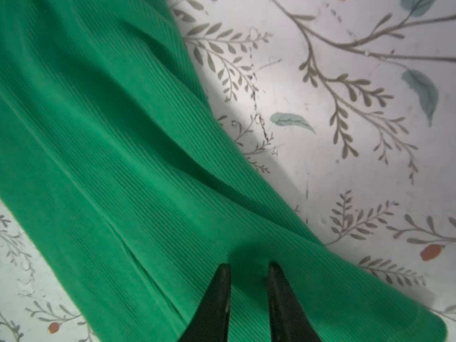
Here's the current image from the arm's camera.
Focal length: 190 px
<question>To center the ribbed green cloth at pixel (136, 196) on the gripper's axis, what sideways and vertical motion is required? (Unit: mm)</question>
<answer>61 mm left and 27 mm up.</answer>
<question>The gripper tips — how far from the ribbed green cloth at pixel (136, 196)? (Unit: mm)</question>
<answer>71 mm.</answer>
